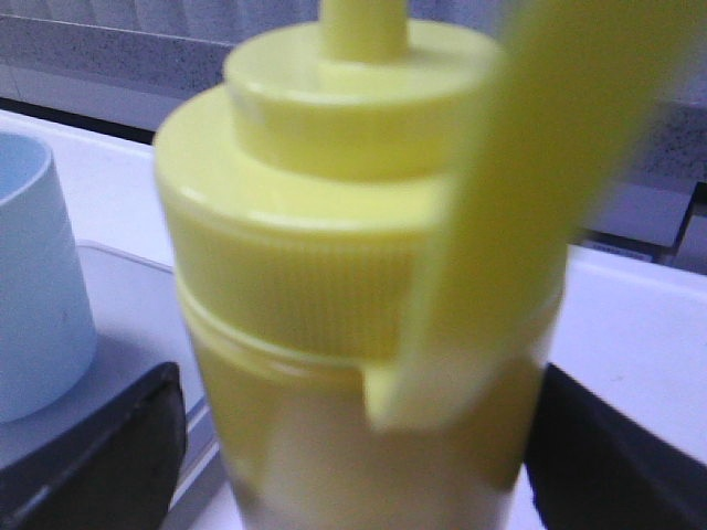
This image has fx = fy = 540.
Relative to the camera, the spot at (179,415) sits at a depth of 4.3 inches.
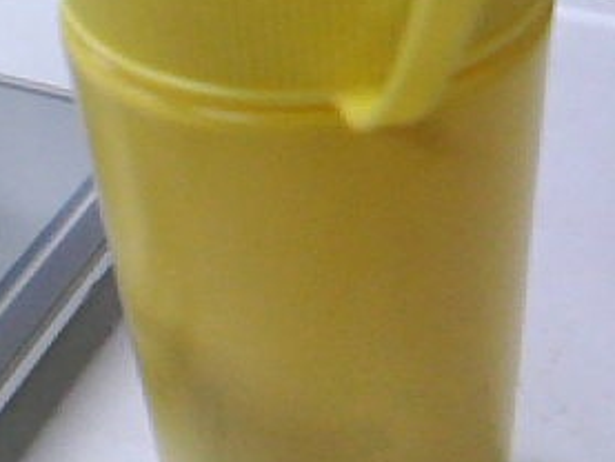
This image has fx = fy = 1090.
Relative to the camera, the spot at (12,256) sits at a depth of 10.0 inches.
